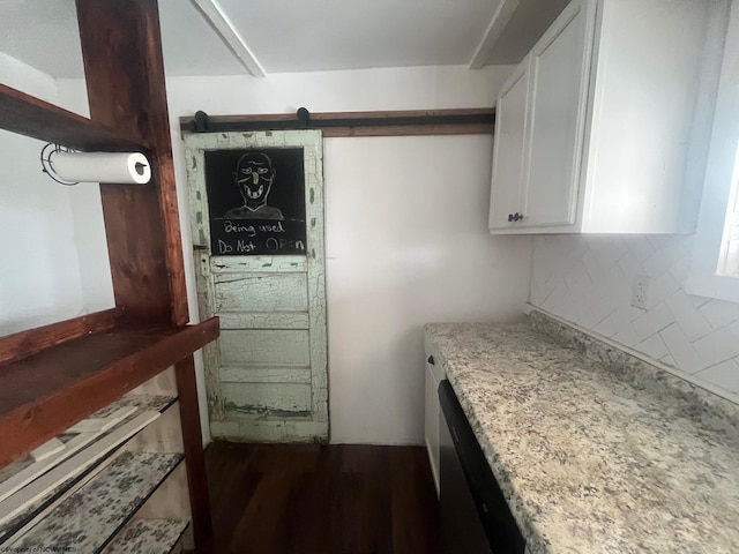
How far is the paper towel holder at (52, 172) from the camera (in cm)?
96.8
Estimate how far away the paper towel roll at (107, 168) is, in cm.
90.5
